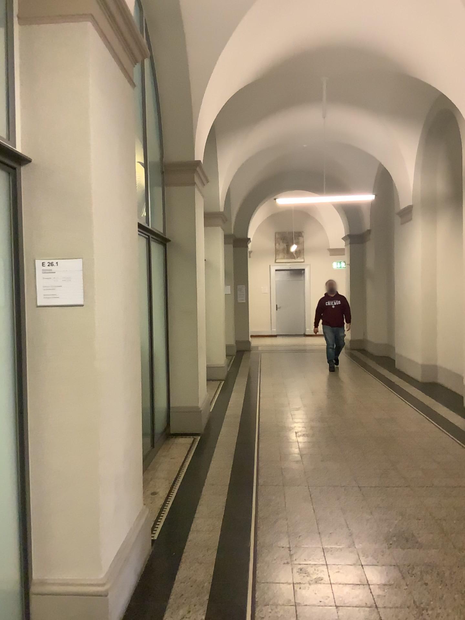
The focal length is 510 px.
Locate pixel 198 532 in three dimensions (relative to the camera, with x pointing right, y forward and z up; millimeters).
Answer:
(-213, 3326, -1483)

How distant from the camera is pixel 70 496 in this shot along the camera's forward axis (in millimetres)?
2324

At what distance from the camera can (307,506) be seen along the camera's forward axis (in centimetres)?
371

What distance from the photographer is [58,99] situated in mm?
2289

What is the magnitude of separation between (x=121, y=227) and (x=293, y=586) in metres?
2.13

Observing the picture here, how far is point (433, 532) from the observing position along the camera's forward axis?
3297mm

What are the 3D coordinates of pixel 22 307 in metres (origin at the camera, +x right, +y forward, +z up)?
(-0.93, 2.29, -0.02)

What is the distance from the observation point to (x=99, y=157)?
237 centimetres

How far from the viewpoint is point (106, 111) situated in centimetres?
259

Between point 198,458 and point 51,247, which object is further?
point 198,458

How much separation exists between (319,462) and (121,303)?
2728 millimetres

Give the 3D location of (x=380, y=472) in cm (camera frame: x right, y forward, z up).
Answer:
(126, 438, -144)

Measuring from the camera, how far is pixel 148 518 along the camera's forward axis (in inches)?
136

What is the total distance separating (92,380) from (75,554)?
2.62ft

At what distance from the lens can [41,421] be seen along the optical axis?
91.6 inches

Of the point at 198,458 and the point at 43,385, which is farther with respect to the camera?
the point at 198,458

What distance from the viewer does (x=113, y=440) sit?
261 centimetres

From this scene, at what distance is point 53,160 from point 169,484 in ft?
9.15

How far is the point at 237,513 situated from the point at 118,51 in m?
3.01

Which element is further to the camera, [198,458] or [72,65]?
[198,458]

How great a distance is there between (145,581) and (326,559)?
3.40ft
